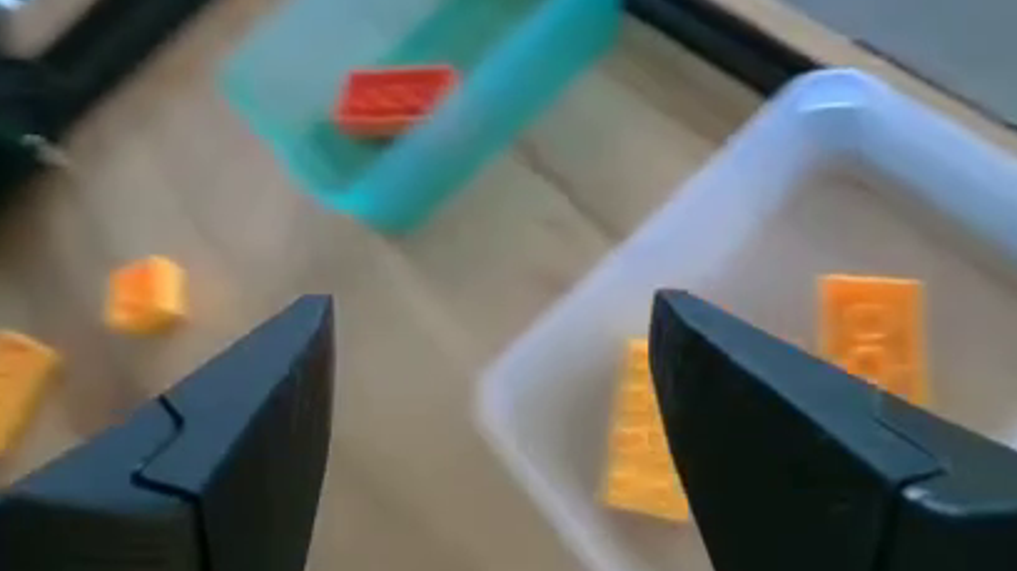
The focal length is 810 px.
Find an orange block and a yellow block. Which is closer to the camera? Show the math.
Orange block: at (871, 307), depth ≈ 28.9 cm
Yellow block: at (145, 307), depth ≈ 43.5 cm
Depths: 28.9 < 43.5
Answer: orange block
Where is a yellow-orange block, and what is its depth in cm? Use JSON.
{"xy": [6, 382], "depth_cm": 45.5}
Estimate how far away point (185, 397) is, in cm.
7.5
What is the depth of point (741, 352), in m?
0.09
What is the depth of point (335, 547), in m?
0.35
